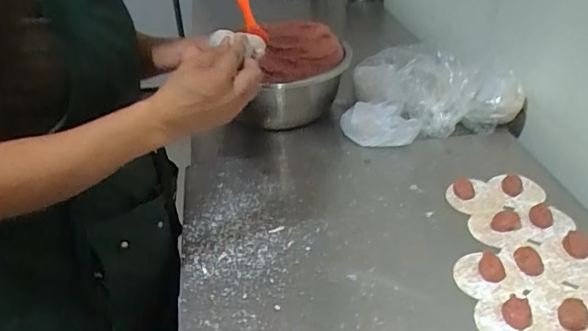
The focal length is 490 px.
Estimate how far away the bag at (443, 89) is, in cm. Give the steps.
Edges: (340, 117), (525, 93)
True size ≈ 33.0 cm
Apparent size = √((525 − 340)² + (117 − 93)²) = 187 px
Distance = focal length × true size / apparent size = 490 × 33.0 / 187 = 86.5 cm
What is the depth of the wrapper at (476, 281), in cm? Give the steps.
Edges: (452, 277), (513, 277)
True size ≈ 8.0 cm
Apparent size = 513 − 452 = 61 px
Distance = focal length × true size / apparent size = 490 × 8.0 / 61 = 64.3 cm
